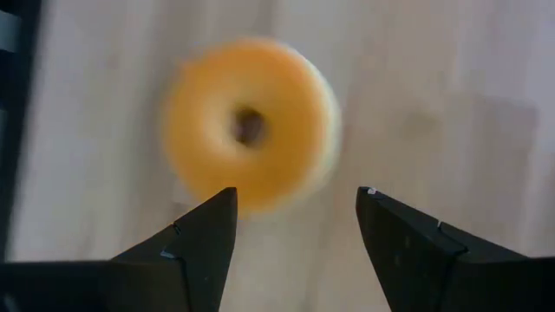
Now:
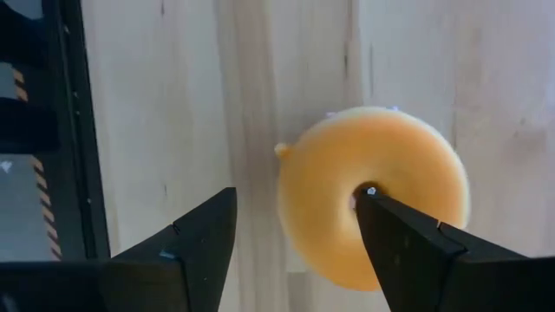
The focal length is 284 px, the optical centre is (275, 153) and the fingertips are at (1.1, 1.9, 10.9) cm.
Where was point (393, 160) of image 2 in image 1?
[270, 89]
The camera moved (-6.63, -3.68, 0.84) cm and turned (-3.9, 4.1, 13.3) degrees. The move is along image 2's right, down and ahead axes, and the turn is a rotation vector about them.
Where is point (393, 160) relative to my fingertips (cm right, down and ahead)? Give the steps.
Same point in image 1: (270, 89)
Lens distortion: small
Corrected for the turn = (270, 89) rotated by (3.9, -4.1, -13.3) degrees = (232, 73)
Disparity in x = 232 - 393 = -161 px
Pixels from centre = 232 - 275 = -43 px
Depth = (focal length * move right - pixels from centre * move ahead) / disparity = (284 * (-6.63) - (-43) * 0.84) / (-161) = (-1882.92 - (-36.12)) / (-161) = -1846.8 / (-161) = 11.5 cm
Right of the camera = (x - centre x) * depth / focal length = (393 - 275) * 11.5 / 284 = 4.8 cm
Down from the camera = (y - centre y) * depth / focal length = (160 - 153) * 11.5 / 284 = 0.3 cm
From the fingertips = (right, down, depth) - fingertips = (4.8, 0.3, 11.5) - (1.1, 1.9, 10.9) = (3.7, -1.6, 0.6) cm
Between the fingers? maybe
